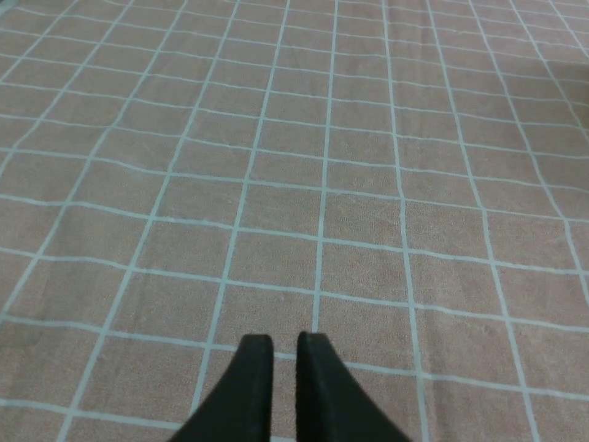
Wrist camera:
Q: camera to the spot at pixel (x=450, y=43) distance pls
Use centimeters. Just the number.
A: 53.9
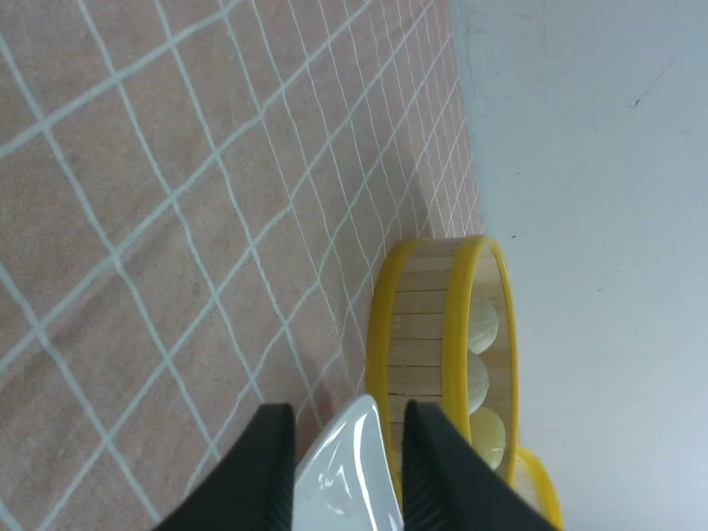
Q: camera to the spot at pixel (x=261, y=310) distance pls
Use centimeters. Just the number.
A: 28.8
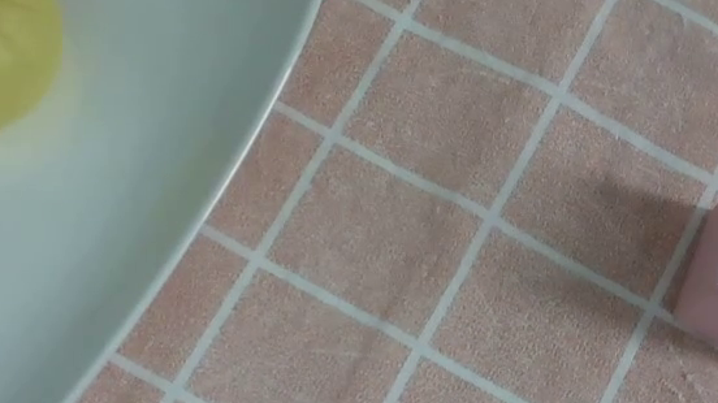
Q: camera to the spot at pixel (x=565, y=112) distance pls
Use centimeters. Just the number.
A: 32.3
